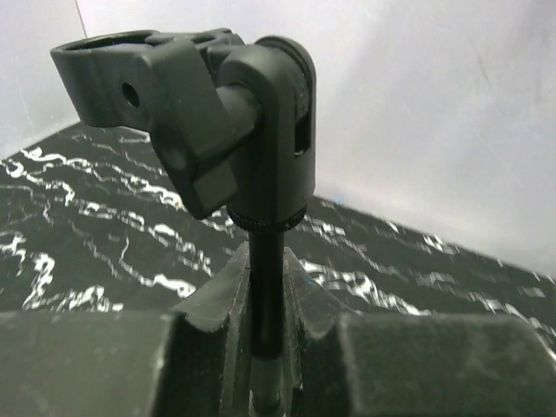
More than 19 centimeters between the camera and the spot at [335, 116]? Yes.
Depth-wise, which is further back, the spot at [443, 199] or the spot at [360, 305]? spot at [443, 199]
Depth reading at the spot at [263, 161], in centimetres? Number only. 7.8
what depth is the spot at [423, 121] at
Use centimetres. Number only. 36.5
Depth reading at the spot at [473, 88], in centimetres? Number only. 32.7
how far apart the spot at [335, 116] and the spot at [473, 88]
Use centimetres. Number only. 14.5
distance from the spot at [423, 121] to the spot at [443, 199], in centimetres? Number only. 10.5
